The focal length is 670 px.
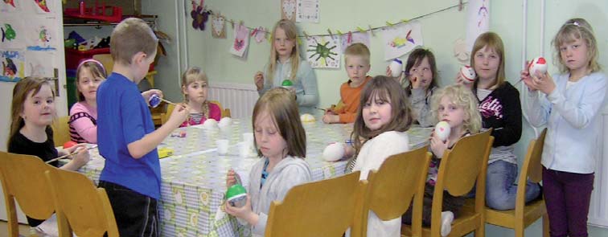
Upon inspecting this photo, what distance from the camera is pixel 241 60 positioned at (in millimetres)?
4332

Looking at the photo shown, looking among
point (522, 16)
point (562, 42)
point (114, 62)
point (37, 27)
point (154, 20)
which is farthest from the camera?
point (154, 20)

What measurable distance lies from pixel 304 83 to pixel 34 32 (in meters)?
1.58

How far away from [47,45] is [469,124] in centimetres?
244

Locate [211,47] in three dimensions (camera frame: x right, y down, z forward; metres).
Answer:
(-0.62, -0.48, 4.48)

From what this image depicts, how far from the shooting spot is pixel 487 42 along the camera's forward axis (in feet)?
9.80

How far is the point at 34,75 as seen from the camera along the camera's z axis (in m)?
3.86

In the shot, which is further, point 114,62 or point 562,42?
point 562,42

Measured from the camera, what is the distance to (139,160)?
206 centimetres

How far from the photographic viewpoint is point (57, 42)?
12.3 feet

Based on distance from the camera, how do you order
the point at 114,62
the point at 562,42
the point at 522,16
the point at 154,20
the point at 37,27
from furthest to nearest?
the point at 154,20, the point at 37,27, the point at 522,16, the point at 562,42, the point at 114,62

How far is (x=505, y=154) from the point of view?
2883 mm

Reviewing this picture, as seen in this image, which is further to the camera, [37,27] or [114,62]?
[37,27]

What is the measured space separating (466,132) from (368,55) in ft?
2.96

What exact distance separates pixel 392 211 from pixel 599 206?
1.33m

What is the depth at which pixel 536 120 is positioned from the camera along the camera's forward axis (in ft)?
9.03

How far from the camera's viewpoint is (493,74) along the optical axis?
300 cm

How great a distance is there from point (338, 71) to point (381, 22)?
406 mm

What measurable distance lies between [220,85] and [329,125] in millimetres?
1430

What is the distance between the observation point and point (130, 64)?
80.8 inches

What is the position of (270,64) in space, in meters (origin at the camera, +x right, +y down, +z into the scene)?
(-0.19, -0.31, 3.88)

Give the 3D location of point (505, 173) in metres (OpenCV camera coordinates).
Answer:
(0.85, 0.23, 2.81)

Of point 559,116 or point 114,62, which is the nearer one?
point 114,62
